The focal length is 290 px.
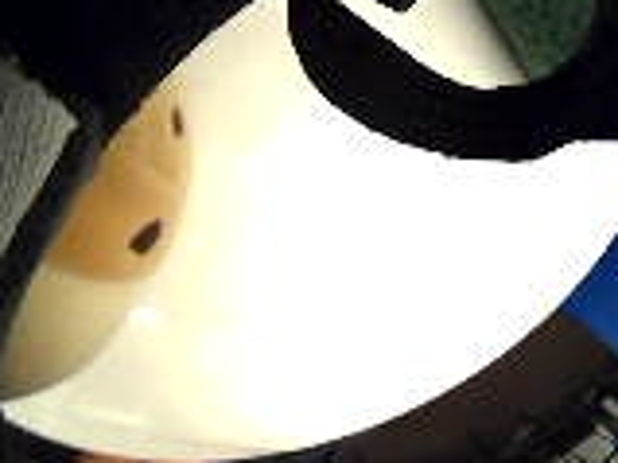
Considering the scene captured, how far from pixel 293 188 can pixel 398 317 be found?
0.262 feet

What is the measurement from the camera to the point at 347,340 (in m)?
0.131

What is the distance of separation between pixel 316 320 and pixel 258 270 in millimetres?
35

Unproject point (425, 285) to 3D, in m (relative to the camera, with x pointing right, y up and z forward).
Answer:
(0.057, -0.027, 0.135)

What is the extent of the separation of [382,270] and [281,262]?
0.045 metres

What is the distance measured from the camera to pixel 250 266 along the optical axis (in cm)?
11.5

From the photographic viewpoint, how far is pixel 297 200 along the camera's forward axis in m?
0.113

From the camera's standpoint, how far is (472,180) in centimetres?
12.8

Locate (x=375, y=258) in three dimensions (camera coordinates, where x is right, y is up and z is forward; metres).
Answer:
(0.029, -0.012, 0.125)

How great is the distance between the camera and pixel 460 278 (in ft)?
0.459

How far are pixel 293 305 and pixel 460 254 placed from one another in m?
0.087

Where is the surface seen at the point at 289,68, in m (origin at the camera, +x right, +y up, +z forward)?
(-0.008, 0.060, 0.100)

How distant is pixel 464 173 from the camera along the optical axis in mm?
126

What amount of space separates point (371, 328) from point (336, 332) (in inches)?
0.69

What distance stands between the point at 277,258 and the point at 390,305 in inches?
2.29

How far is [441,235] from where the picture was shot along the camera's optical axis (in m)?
0.131

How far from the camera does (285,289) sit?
120 millimetres

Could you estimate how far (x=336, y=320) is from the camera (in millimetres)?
128
